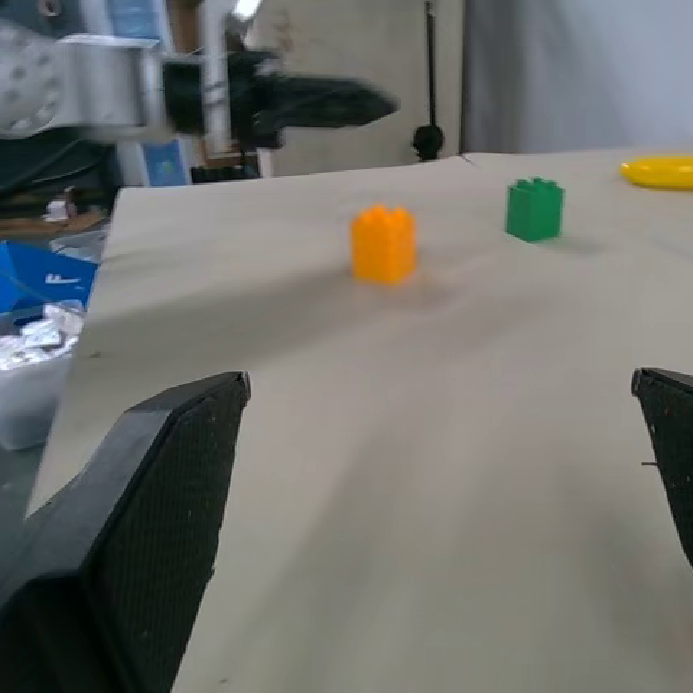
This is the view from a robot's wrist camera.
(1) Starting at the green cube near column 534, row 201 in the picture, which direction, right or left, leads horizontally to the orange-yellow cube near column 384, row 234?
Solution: left
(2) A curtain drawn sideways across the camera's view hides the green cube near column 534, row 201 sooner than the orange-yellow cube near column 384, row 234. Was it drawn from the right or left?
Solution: right
